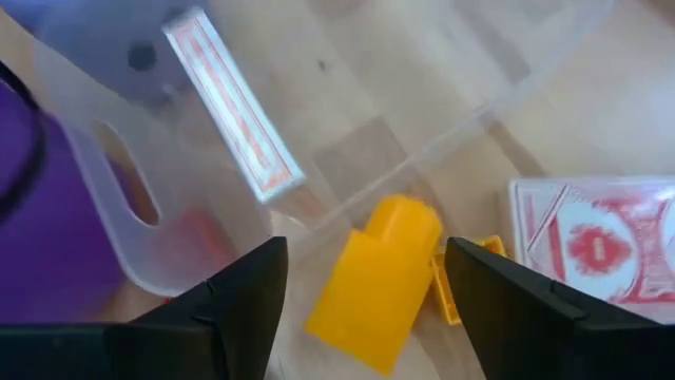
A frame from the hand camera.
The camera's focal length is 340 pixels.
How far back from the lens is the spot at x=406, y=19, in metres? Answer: 0.211 m
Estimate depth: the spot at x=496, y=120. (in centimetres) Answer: 18.6 cm
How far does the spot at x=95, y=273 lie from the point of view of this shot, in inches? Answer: 6.4 in
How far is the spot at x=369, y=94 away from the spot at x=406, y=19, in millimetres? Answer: 56 mm
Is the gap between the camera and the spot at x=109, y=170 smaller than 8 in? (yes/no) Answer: Yes
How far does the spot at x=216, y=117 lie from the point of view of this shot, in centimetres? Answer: 12.7 cm
